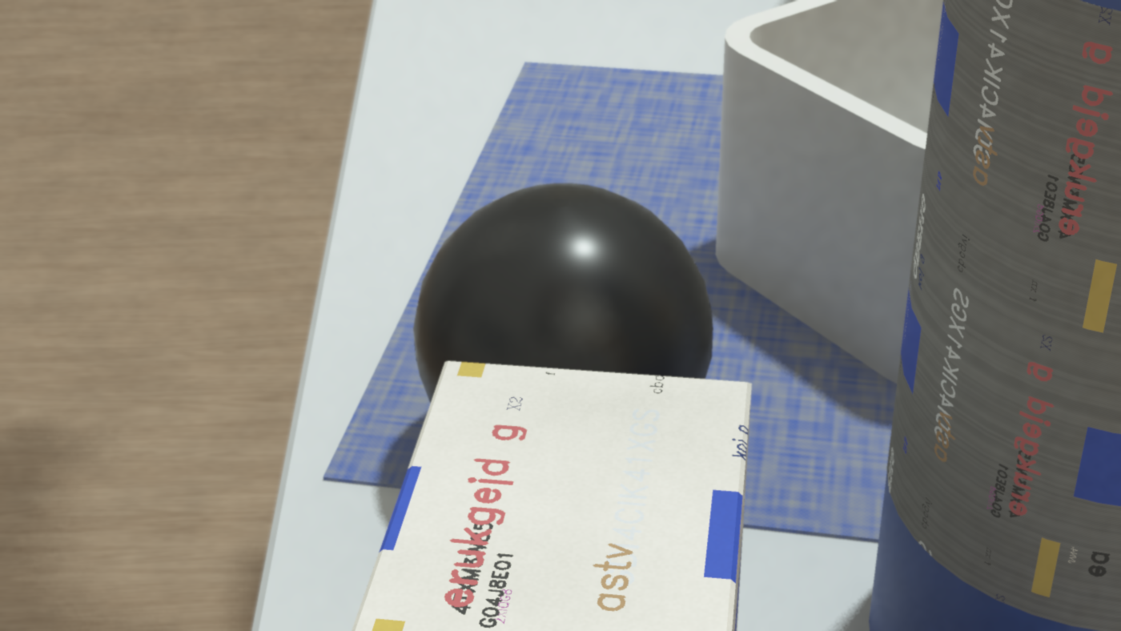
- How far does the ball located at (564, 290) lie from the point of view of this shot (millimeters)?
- 334mm.
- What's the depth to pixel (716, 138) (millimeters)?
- 513mm.
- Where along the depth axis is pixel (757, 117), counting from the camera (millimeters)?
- 415mm.
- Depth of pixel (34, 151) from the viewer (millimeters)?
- 1911mm.
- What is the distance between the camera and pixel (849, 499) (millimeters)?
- 369mm.
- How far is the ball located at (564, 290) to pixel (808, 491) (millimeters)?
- 80mm.
